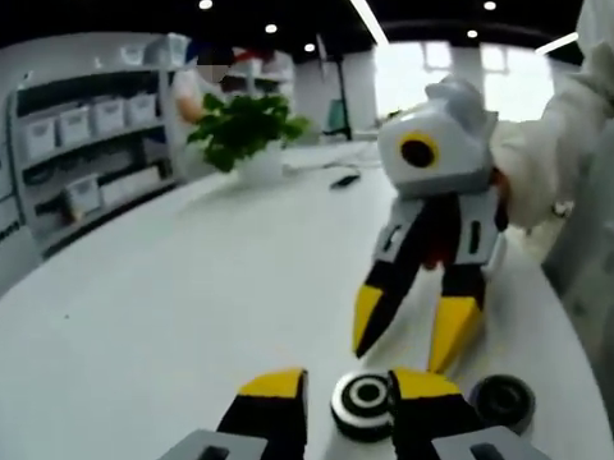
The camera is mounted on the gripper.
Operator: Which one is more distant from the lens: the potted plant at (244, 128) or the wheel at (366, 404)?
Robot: The farther one is the potted plant.
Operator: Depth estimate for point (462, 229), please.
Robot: Looks like 15.6cm.
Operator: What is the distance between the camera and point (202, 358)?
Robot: About 19.3cm.
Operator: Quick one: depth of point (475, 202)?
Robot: The depth is 16.0cm.
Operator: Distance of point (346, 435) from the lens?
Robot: Somewhere near 11.8cm.
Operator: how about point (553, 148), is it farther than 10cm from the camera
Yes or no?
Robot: Yes.
